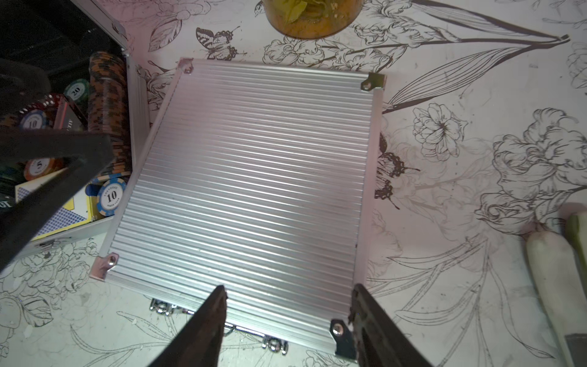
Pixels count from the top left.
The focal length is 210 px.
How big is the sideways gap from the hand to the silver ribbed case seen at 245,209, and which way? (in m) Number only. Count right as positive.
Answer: -0.037
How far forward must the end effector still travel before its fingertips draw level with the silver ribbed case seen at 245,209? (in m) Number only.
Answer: 0.079
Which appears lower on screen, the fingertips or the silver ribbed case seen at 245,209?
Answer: the fingertips
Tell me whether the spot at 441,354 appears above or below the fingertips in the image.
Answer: below
